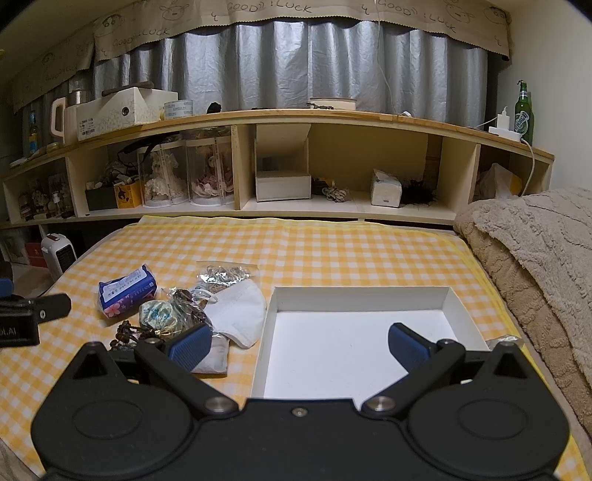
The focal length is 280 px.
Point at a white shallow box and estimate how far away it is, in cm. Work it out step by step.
Pixel: (274, 184)
Opposite edges: (255, 186), (310, 183)
Apparent span = sqrt((310 - 255)^2 + (186 - 183)^2) = 55 px
Physical span ≈ 17.0 cm
Depth = focal length * physical span / apparent span = 280 * 17.0 / 55 = 86.5 cm
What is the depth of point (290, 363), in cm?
37.4
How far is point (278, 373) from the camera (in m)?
0.357
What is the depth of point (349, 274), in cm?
56.0
